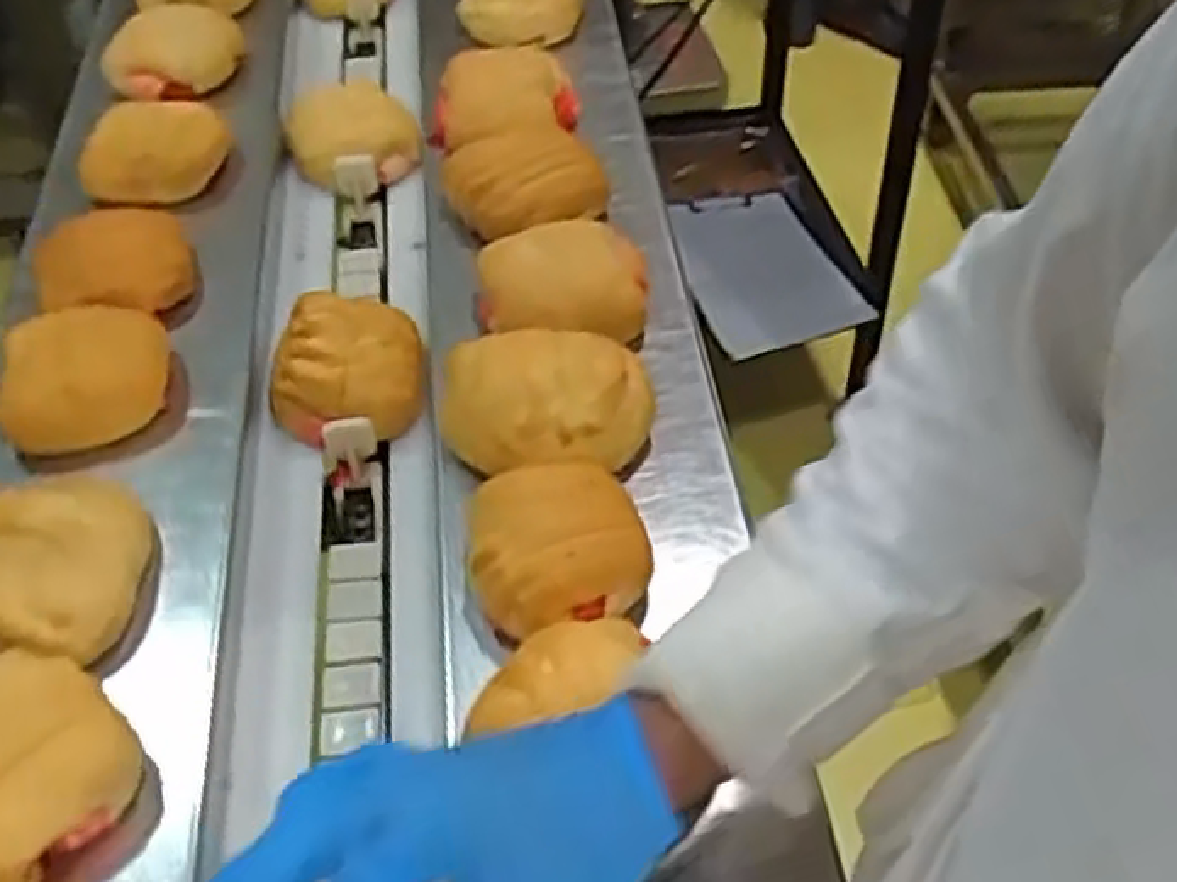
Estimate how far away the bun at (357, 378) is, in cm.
71.5
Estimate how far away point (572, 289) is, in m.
0.683
